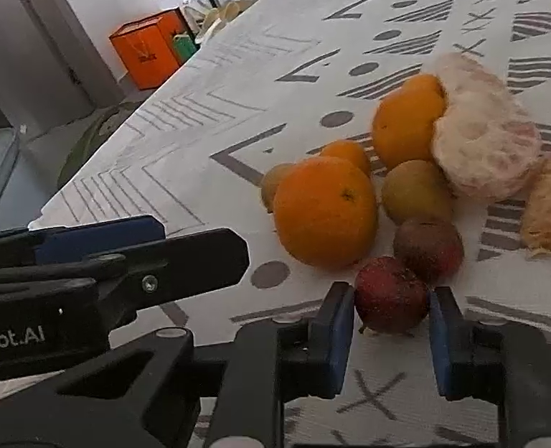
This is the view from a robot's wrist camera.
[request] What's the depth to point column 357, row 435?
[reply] 15.8 centimeters
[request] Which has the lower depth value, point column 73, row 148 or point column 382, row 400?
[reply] point column 382, row 400
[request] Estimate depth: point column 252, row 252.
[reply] 24.2 centimeters
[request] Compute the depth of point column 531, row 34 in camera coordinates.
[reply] 25.0 centimeters
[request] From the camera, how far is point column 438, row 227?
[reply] 17.8 centimeters
